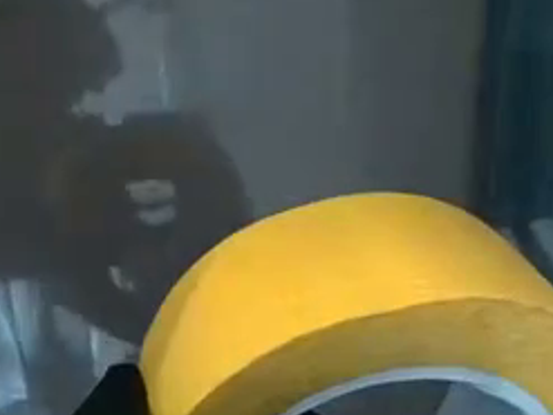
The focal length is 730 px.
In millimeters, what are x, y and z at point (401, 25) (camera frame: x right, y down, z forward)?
(25, -37, 164)

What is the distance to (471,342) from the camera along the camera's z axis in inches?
3.13

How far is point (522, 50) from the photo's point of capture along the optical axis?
18.0 cm

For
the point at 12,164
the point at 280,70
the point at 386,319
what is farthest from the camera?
the point at 280,70

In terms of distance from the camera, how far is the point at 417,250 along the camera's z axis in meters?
0.083

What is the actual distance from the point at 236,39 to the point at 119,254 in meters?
0.049

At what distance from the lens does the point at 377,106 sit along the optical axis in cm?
16.6

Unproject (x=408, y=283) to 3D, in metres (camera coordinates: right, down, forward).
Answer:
(0.013, 0.008, 0.078)

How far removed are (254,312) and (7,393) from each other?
90mm

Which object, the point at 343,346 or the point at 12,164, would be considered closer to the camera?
the point at 343,346

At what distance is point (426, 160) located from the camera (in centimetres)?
17.6

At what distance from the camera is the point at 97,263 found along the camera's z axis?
14.6 cm

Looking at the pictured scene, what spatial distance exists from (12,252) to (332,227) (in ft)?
0.254

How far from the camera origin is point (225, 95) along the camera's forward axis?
0.492 ft

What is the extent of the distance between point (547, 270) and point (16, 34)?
0.467 ft

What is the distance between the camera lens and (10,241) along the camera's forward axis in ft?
0.449

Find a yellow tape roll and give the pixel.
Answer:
[390, 402]

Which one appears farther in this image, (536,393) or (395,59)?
(395,59)
